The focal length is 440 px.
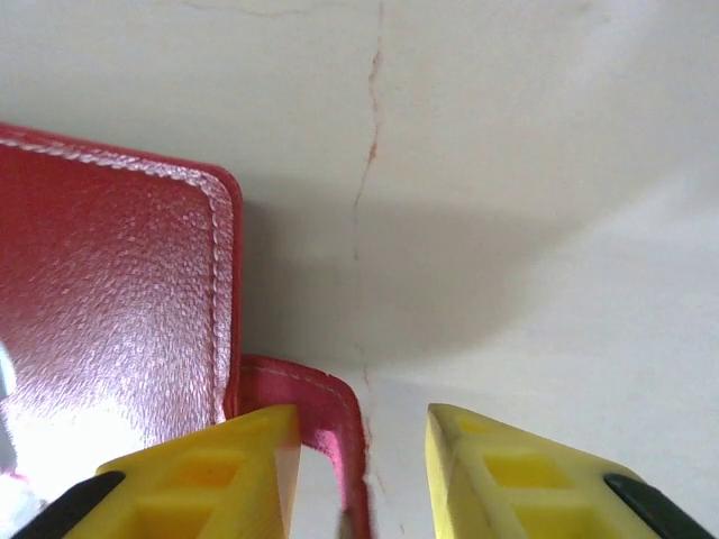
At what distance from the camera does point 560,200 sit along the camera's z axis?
0.092m

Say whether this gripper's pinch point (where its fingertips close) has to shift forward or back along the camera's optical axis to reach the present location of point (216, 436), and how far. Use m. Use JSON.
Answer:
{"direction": "back", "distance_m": 0.019}

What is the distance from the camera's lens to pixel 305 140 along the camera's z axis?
0.286 feet

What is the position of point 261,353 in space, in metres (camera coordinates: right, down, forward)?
(-0.024, 0.021, 0.110)

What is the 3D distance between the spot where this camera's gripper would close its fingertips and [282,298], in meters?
0.034

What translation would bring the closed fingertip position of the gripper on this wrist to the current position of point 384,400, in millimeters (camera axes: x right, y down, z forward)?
(6, 1, 22)

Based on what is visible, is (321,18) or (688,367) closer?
(321,18)

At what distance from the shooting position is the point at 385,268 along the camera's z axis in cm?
9.9

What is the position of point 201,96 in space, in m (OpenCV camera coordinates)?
(-0.030, -0.033, 0.084)

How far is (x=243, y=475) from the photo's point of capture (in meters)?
0.063

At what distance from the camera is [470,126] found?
0.086 metres

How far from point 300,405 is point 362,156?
0.054 meters

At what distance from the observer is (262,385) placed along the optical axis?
0.321 ft

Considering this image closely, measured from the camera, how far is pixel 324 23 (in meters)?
0.078

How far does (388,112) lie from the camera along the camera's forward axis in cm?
8.5

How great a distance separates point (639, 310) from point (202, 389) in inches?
4.02

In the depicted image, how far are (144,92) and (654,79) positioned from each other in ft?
0.316

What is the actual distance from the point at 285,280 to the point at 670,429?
0.113 meters

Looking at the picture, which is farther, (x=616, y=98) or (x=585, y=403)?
(x=585, y=403)

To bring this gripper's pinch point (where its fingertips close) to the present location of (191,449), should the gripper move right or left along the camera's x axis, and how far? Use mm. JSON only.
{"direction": "left", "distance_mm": 28}

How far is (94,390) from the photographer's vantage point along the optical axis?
0.102 metres

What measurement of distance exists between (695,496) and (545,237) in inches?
4.09

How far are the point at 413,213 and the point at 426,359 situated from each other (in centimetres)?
3.9

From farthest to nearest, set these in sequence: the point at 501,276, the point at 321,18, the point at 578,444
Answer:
1. the point at 578,444
2. the point at 501,276
3. the point at 321,18

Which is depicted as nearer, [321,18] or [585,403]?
[321,18]

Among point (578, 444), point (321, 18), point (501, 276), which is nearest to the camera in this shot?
point (321, 18)

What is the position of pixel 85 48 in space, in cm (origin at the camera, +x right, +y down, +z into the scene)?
(-5.0, -4.0, 8.0)
